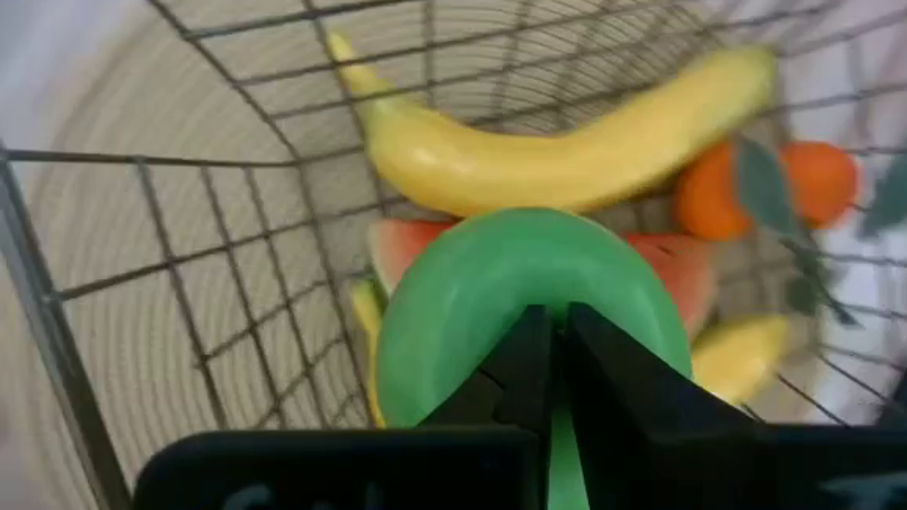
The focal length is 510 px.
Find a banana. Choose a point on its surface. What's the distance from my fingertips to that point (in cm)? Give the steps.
Where the fingertips would meet: pixel (554, 329), depth ≈ 11.0 cm
Banana: pixel (468, 171), depth ≈ 18.7 cm
Ahead = object depth − fingertip depth = 18.7 − 11.0 = 7.7 cm
Right of the fingertips ≈ -2.4 cm
Down from the fingertips ≈ -4.4 cm
Total distance = √(ahead² + right² + down²) = √(7.7² + (-2.4)² + (-4.4)²) = 9.2 cm
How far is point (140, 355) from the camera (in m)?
0.204
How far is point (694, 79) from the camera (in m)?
0.207
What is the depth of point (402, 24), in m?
0.213
